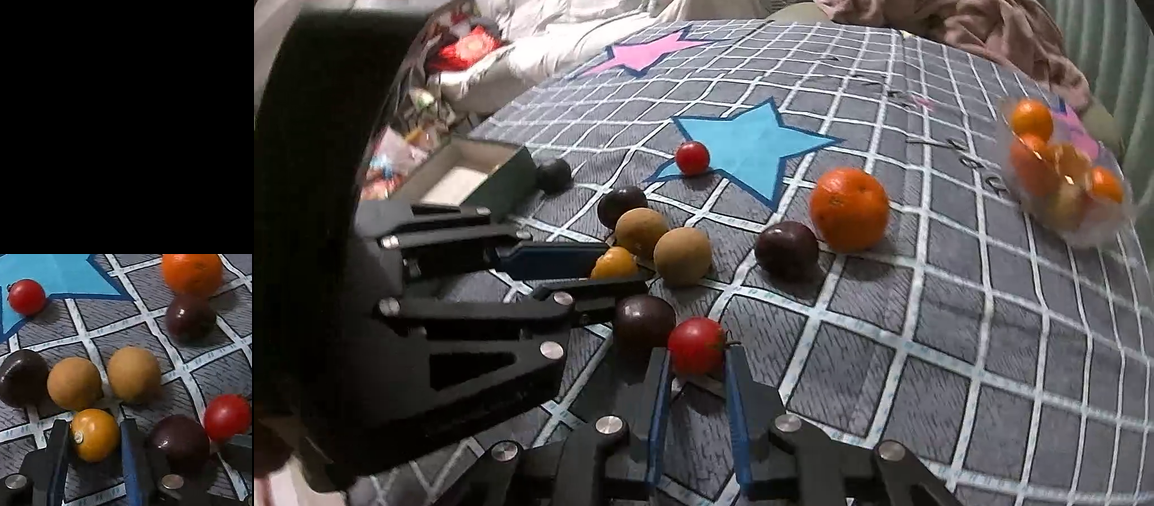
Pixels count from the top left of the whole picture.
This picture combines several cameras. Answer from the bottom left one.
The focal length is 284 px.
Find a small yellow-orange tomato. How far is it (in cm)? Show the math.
Position in the image: (95, 436)
Endpoints: (89, 408), (103, 460)
Size in pixels = √((103 − 89)² + (460 − 408)²) = 54 px
True size ≈ 2.2 cm
Depth = focal length × true size ÷ size in pixels = 284 × 2.2 ÷ 54 = 11.6 cm
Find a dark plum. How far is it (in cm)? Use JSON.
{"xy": [180, 443], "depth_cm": 10.6}
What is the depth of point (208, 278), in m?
0.149
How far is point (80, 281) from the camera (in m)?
0.182
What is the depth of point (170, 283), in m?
0.159
